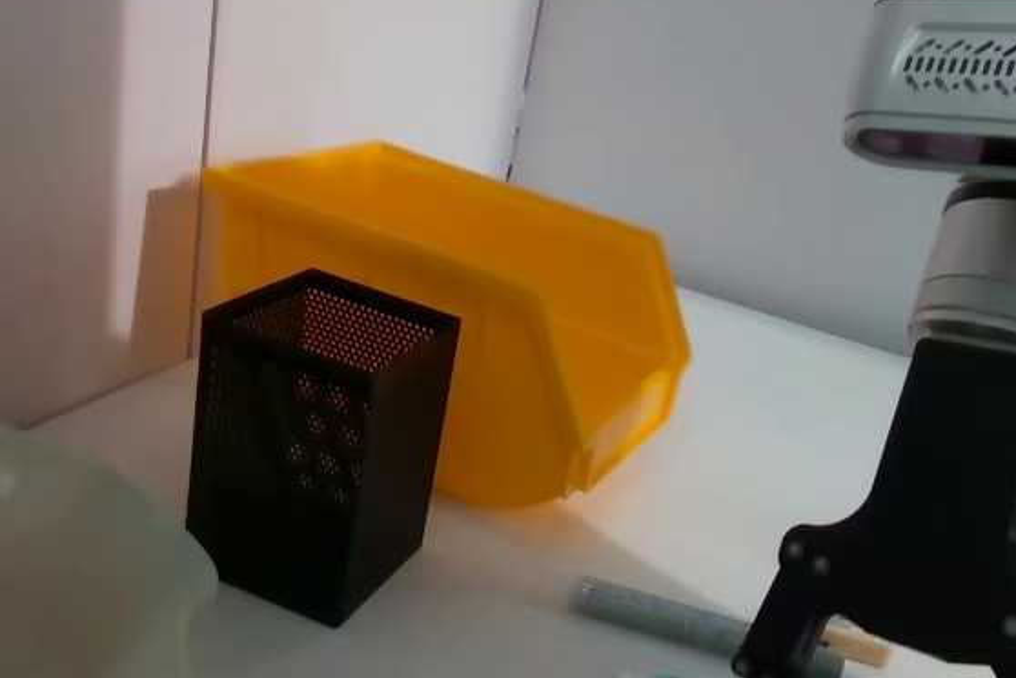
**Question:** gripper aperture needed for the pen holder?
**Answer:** ~3.8 inches.

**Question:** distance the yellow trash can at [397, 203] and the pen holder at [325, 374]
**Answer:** ~9.7 inches.

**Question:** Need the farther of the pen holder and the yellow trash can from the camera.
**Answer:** The yellow trash can.

